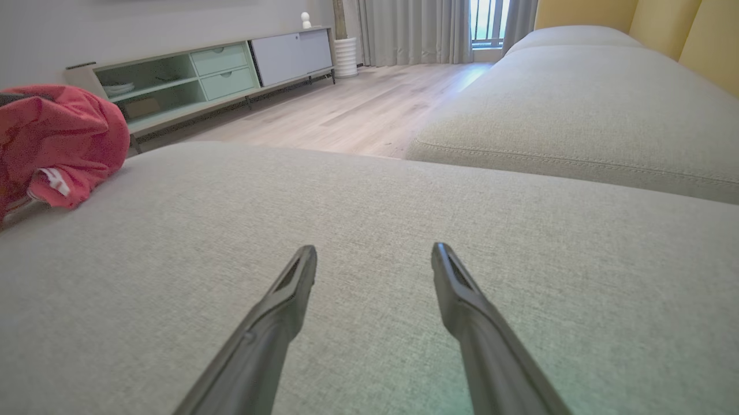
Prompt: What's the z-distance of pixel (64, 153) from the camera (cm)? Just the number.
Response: 31

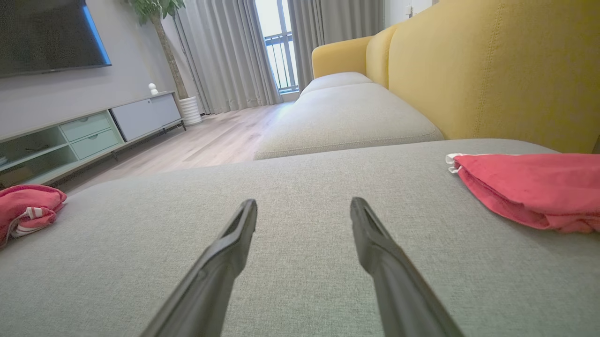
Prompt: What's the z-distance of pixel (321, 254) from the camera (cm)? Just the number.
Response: 23

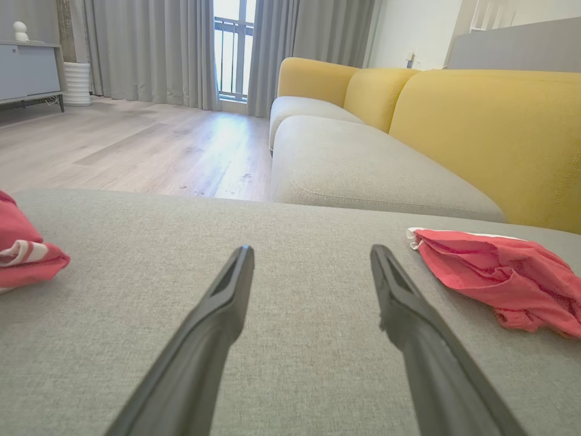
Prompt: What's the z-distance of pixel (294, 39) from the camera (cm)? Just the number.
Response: 331

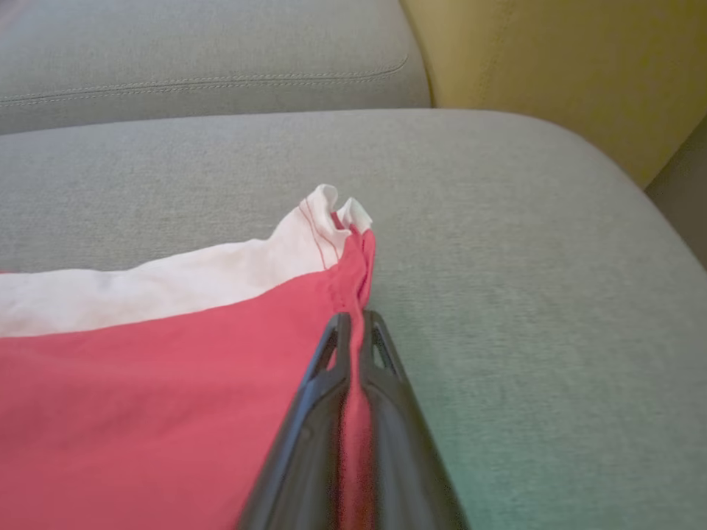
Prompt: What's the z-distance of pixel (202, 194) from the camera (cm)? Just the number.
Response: 22

